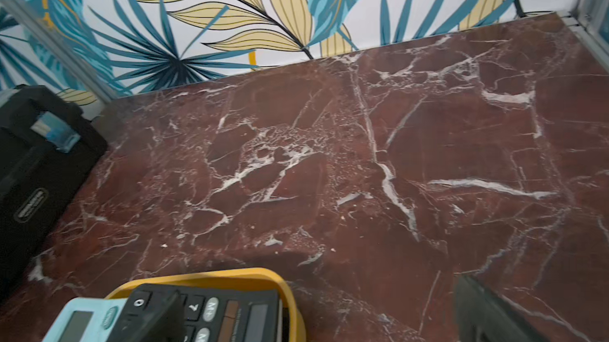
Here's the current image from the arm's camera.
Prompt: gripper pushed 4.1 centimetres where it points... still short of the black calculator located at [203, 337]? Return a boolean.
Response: True

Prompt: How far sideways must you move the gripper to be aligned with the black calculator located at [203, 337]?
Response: Left 9.5 centimetres.

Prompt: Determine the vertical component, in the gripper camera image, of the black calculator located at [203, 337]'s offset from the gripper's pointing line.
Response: Down 15.2 centimetres.

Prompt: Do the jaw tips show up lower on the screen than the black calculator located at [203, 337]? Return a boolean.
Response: False.

